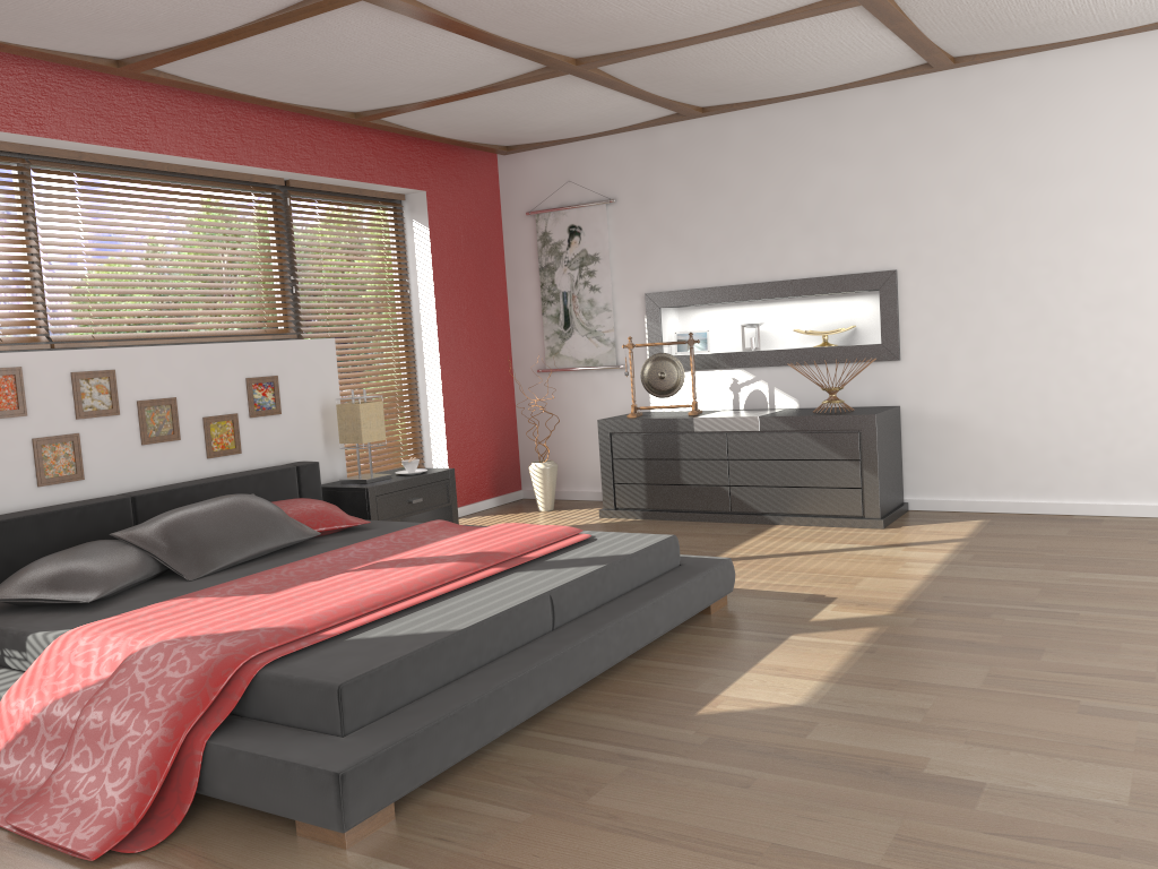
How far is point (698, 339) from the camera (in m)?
6.466
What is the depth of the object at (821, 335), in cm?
604.2
